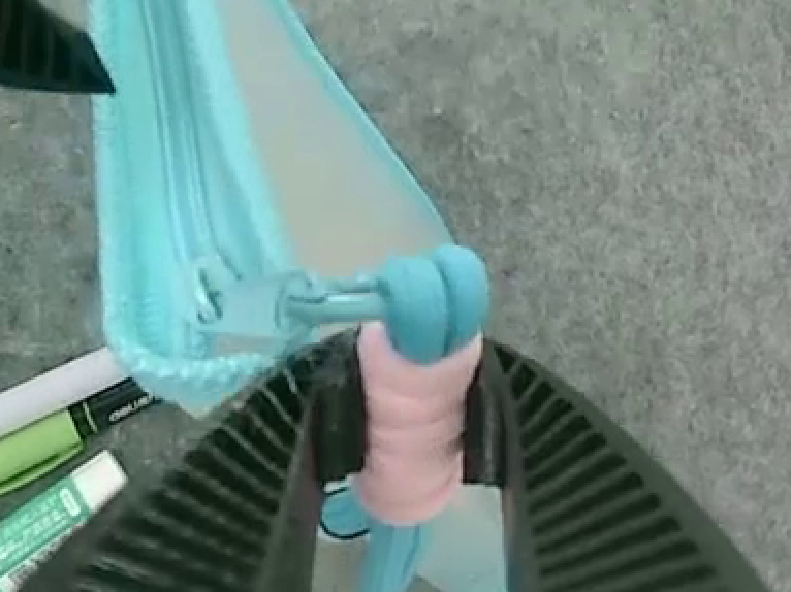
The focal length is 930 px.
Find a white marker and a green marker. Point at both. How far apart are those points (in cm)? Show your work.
White marker: pixel (42, 397), depth ≈ 27.4 cm
Green marker: pixel (19, 458), depth ≈ 26.8 cm
Gap across the image ≈ 1.7 cm
Depth gap = 27.4 - 26.8 = 0.6 cm
Distance = √(gap across the image² + depth gap²) = √(1.7² + 0.6²) = 1.8 cm
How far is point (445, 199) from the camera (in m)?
0.344
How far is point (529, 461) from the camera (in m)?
0.100
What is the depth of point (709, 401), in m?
0.393
